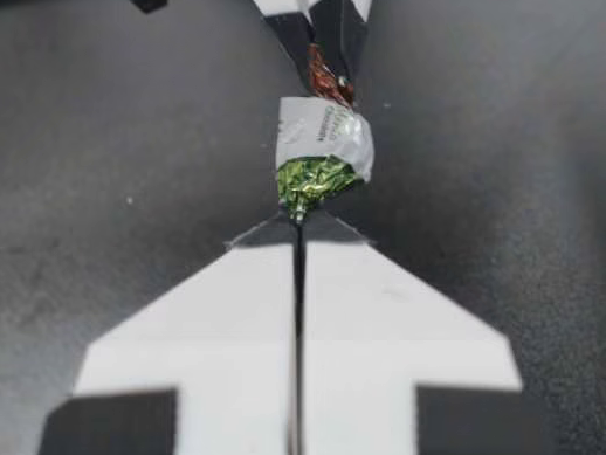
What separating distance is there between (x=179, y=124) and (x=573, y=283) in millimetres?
263

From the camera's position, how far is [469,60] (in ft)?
1.58

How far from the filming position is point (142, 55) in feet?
1.75

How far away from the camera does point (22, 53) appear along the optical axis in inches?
21.88

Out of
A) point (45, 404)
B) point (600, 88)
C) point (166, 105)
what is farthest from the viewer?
point (166, 105)

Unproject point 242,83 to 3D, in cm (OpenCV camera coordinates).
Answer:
(-4.0, -9.7, 50.2)

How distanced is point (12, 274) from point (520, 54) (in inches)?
13.58

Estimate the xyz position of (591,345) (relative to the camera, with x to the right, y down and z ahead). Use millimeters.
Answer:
(143, 59, 371)

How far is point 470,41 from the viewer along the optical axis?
1.603 ft

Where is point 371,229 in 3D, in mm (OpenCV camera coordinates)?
(39, 1, 426)

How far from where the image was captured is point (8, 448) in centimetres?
39.2

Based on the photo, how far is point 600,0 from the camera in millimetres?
490

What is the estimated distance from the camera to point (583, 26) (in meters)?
0.48

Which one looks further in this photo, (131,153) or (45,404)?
(131,153)

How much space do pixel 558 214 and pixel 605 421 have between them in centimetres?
11.6

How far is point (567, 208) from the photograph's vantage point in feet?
1.35

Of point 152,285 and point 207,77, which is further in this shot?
point 207,77

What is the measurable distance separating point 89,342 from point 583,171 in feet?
0.97

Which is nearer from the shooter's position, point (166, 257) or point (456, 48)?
point (166, 257)

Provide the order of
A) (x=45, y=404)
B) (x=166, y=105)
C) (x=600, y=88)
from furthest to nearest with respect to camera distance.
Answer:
(x=166, y=105)
(x=600, y=88)
(x=45, y=404)

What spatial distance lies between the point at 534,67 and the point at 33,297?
337mm

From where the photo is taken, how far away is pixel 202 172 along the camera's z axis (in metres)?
0.47

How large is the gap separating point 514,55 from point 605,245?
145mm
